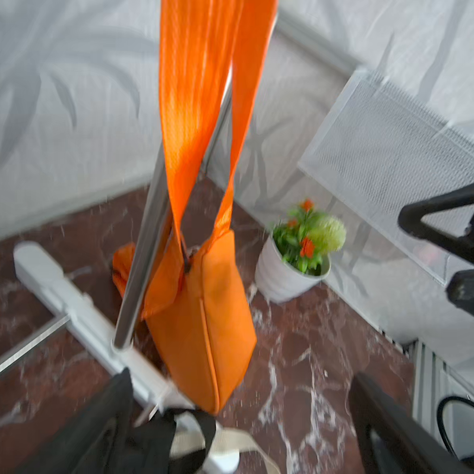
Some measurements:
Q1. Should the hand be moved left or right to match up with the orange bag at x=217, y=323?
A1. Pretty sure it's left.

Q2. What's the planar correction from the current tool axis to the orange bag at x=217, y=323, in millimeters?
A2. The gripper should go 21 mm left and 86 mm down.

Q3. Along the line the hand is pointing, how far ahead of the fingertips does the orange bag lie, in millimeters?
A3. Estimated 118 mm.

